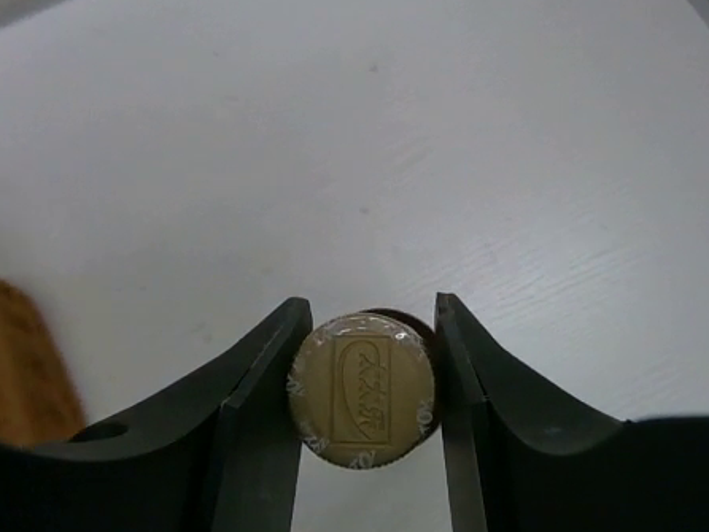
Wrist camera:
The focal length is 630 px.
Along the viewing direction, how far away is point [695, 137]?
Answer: Close to 33.3 cm.
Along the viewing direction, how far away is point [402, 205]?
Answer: Close to 34.3 cm.
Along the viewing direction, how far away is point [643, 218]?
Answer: Close to 32.4 cm.
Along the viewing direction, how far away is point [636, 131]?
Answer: Close to 33.8 cm.
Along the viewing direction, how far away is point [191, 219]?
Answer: Close to 35.7 cm.
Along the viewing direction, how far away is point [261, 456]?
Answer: Close to 8.9 cm.
